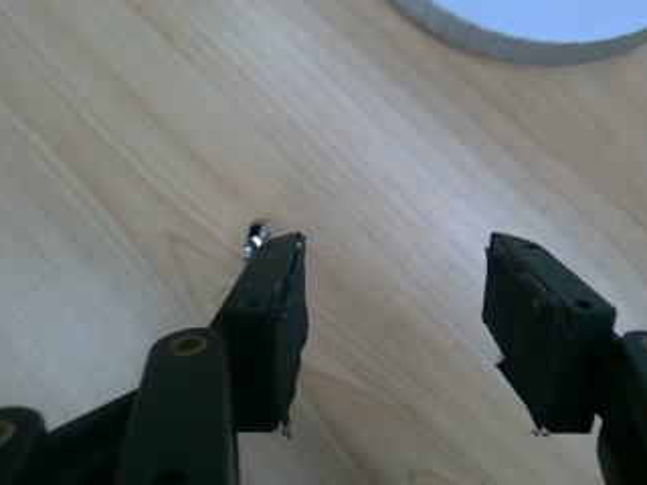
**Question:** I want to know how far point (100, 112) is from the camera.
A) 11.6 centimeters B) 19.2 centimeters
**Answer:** B)

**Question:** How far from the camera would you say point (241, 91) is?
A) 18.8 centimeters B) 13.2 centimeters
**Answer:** A)

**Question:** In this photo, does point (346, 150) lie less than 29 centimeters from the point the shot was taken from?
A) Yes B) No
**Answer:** A)

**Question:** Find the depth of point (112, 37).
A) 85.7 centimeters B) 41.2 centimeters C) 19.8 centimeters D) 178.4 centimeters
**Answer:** C)

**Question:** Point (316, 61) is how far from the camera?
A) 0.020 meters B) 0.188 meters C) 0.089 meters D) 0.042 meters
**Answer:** B)

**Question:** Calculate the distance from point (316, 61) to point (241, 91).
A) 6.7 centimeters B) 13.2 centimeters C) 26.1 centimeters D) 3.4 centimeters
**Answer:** D)

